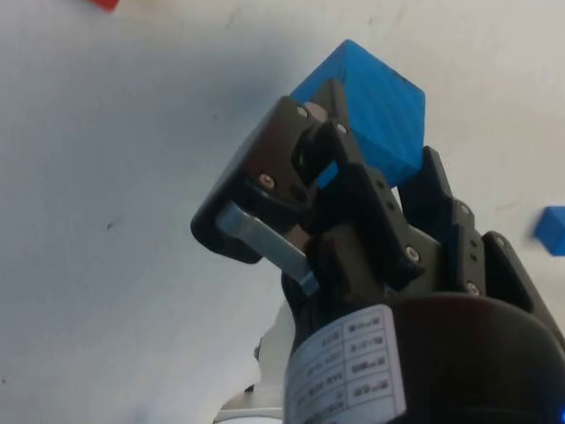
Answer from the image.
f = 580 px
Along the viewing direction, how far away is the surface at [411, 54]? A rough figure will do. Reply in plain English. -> The depth is 0.37 m.
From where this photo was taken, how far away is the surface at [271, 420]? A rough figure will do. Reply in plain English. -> About 0.57 m from the camera.
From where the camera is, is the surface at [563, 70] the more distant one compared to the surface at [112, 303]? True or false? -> false
